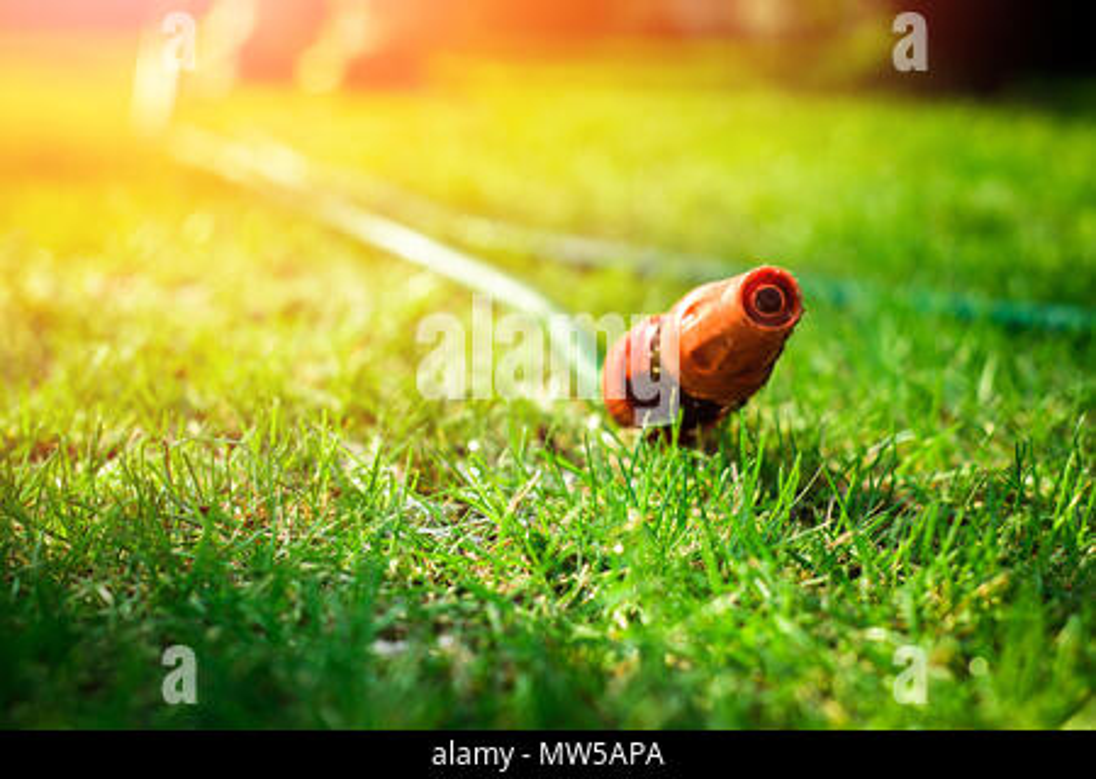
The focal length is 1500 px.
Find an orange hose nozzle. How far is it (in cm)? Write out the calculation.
Position in the image: (702, 351)
Endpoints: (610, 410), (797, 290)
Size in the image = √((797 - 610)² + (410 - 290)²) = 222 px
Actual size ≈ 9.0 cm
Depth = focal length · actual size / size in the image = 1500 · 9.0 / 222 = 60.8 cm
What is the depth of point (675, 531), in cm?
59.5
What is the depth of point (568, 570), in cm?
60.0
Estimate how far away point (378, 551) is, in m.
0.595
